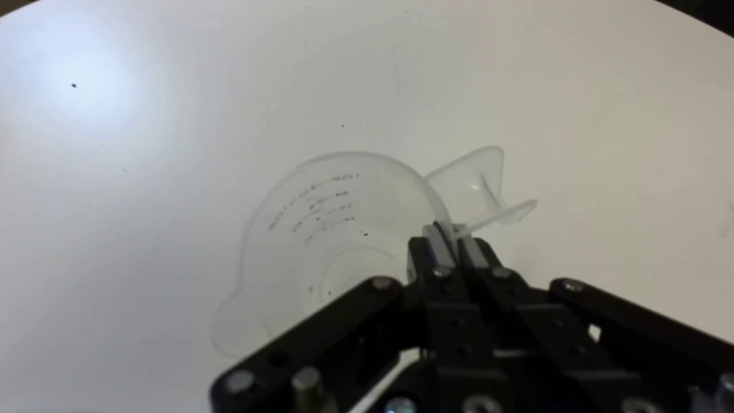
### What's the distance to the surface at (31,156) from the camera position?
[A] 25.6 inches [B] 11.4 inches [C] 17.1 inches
[B] 11.4 inches

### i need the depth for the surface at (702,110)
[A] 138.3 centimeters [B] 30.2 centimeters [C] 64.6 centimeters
[B] 30.2 centimeters

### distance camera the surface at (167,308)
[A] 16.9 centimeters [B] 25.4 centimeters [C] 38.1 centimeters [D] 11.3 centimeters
[B] 25.4 centimeters

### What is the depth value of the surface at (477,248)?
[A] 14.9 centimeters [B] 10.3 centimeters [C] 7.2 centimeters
[A] 14.9 centimeters

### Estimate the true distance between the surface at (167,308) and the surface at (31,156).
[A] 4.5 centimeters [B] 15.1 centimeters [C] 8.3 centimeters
[B] 15.1 centimeters

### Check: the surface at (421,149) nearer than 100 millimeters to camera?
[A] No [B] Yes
[A] No

